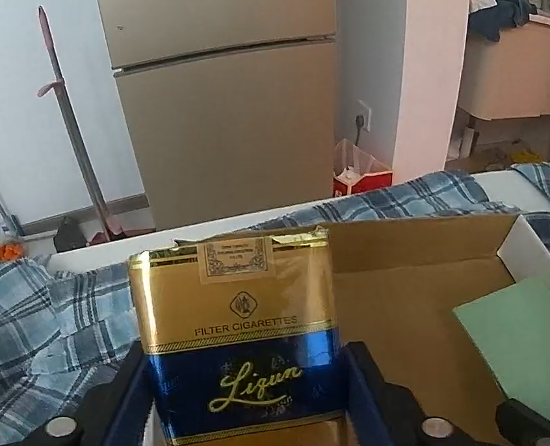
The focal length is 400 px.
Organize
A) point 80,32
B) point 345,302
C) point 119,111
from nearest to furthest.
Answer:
point 345,302 → point 80,32 → point 119,111

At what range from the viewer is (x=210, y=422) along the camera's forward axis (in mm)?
97

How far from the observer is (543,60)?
114.9 centimetres

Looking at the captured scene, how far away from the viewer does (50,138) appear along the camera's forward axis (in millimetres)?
1305

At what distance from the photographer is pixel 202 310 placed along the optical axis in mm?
101

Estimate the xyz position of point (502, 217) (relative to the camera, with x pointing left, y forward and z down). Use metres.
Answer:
(-0.161, 0.250, -0.006)

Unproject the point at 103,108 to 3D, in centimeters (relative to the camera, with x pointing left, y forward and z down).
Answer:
(61.5, 131.2, -42.3)

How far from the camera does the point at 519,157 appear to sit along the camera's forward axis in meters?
1.851

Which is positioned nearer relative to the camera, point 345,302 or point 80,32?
point 345,302

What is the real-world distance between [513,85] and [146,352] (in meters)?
1.523

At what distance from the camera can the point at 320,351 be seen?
0.105m

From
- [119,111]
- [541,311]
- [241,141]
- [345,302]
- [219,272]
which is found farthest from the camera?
[119,111]

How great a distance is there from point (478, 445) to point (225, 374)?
0.067m

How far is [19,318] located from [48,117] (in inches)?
50.71

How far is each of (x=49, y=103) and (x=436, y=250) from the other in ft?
4.620

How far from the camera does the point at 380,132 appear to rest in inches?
51.55

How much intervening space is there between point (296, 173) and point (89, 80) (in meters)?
0.803

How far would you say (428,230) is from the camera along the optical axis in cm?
25.1

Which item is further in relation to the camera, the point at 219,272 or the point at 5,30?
the point at 5,30

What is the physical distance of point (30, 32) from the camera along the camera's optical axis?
105.2 centimetres

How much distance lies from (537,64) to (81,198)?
1860 millimetres

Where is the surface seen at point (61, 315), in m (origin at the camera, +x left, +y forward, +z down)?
(0.147, 0.242, 0.062)
